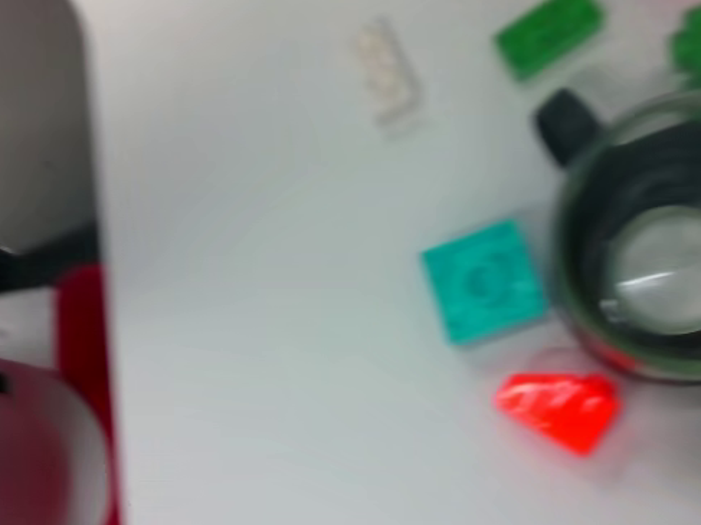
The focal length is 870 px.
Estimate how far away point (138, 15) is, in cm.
32.6
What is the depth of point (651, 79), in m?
0.285
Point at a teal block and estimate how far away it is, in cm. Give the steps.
Position in the image: (484, 279)
Edge pixels: (465, 234), (504, 333)
Apparent span = sqrt((504 - 465)^2 + (333 - 234)^2) = 106 px
Actual span: about 3.5 cm
Depth = focal length * actual span / apparent span = 870 * 3.5 / 106 = 28.7 cm
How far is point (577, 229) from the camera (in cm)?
26.1
